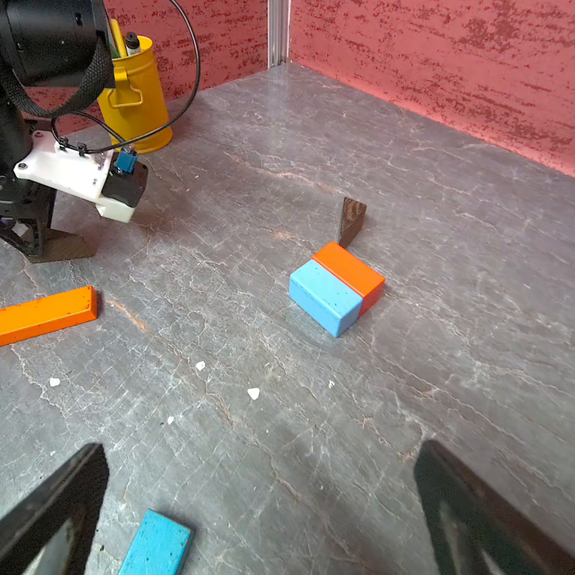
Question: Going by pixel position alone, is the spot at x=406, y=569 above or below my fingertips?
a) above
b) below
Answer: b)

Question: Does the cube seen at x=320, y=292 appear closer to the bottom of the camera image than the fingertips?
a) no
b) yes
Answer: a)

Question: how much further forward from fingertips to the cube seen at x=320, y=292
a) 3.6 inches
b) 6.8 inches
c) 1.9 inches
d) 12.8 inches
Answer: b)

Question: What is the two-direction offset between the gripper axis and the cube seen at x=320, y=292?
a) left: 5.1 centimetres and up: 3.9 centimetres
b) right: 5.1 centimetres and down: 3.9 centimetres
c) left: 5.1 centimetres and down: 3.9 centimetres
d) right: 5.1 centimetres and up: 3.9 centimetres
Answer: b)

